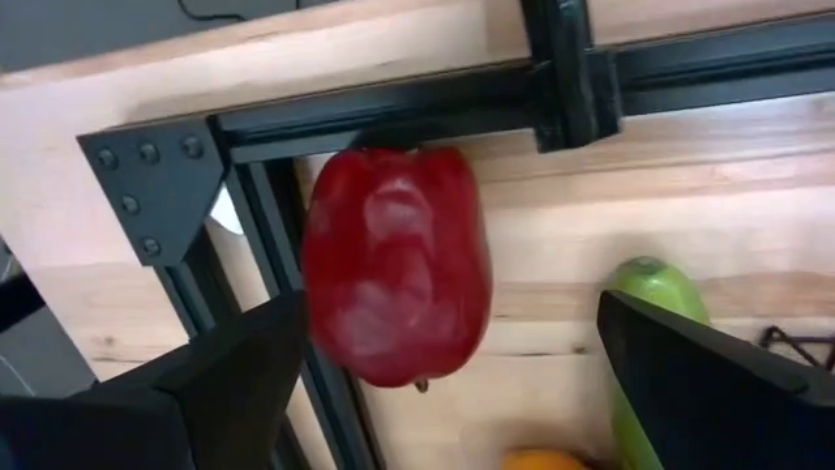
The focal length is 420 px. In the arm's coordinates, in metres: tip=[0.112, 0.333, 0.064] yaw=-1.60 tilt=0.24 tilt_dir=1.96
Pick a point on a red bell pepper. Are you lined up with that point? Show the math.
Red bell pepper: at (397, 266)
Where the gripper would land: (468, 272)
Gap right in the image ≈ -0.020 m
Gap up in the image ≈ 0.003 m
Image right, in the arm's axes = (cos(yaw), sin(yaw)) = (cos(-1.60), sin(-1.60)) = (-0.029, -1.000)
Image up, in the arm's axes = (-sin(yaw), cos(yaw)) = (1.000, -0.029)
Move = gap right × image right + gap up × image up = -0.020 × (-0.029, -1.000) + 0.003 × (1.000, -0.029) = (0.004, 0.020) m
Goal = tip + move = (0.112, 0.333) + (0.004, 0.020) = (0.116, 0.353) m
Length of the move = √(0.004² + 0.020²) = 0.02040 m
Lined up (within 0.02 m)? 0.02040 ≥ 0.02, so no
